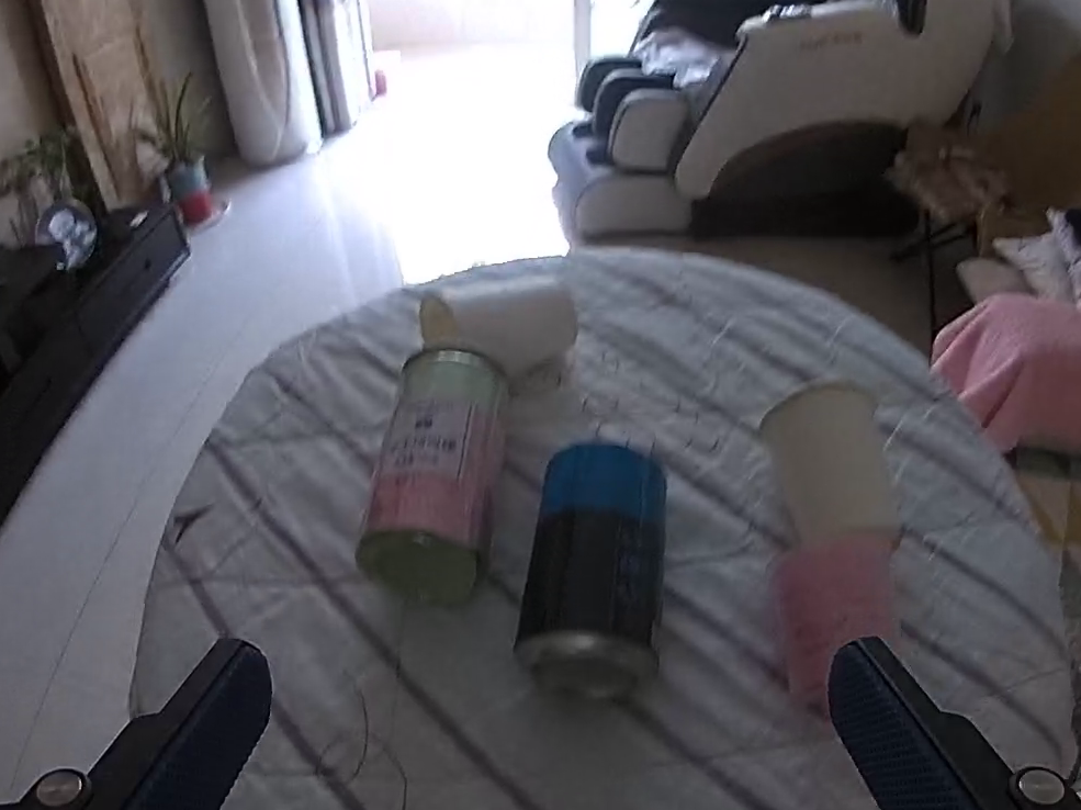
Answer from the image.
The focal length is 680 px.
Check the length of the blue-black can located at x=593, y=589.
I make the blue-black can located at x=593, y=589 about 12 cm.
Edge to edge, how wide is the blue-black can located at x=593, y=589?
Best guess: 6 cm.
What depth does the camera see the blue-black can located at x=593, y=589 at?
Around 28 cm.
